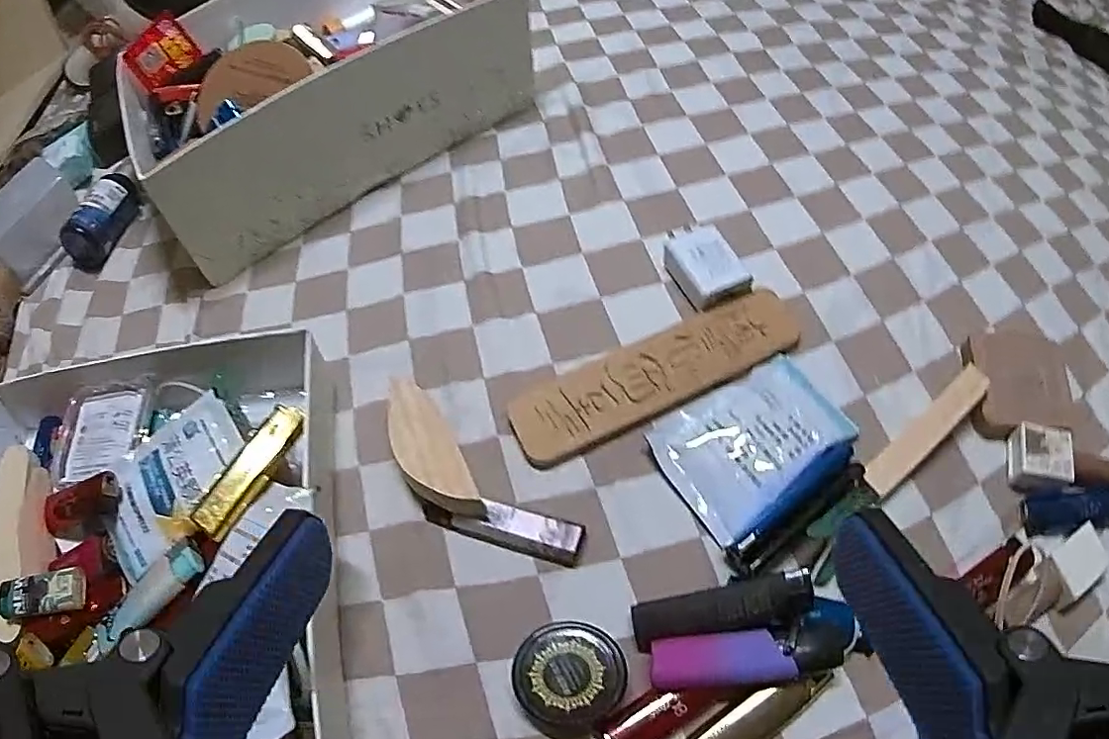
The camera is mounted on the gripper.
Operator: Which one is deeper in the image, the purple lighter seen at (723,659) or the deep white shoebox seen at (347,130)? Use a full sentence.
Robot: For the deep white shoebox seen at (347,130) versus the purple lighter seen at (723,659), the deeper object is the deep white shoebox.
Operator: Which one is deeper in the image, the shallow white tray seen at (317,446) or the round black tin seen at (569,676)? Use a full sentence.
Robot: For the round black tin seen at (569,676) versus the shallow white tray seen at (317,446), the deeper object is the shallow white tray.
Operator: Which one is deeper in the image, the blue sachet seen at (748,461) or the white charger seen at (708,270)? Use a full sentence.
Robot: For the white charger seen at (708,270) versus the blue sachet seen at (748,461), the deeper object is the white charger.
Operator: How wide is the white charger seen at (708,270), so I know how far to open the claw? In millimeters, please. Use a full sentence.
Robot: A gripper closing on the white charger seen at (708,270) needs an opening of about 39 mm.
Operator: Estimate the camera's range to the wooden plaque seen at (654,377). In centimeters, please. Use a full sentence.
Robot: Relative to the camera, the wooden plaque seen at (654,377) sits at a depth of 32.0 cm.
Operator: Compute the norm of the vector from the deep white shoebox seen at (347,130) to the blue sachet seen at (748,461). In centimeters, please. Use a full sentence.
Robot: A straight line from the deep white shoebox seen at (347,130) to the blue sachet seen at (748,461) would be 33.3 cm long.
